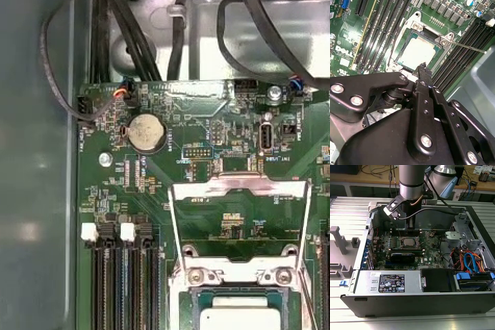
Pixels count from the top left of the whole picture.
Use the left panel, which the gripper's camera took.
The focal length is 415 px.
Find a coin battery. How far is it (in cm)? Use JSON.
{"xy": [145, 133], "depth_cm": 22.4}
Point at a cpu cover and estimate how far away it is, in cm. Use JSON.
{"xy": [238, 181], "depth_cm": 22.3}
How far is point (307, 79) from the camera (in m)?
0.20
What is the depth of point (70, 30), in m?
0.23
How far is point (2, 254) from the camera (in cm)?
16.3
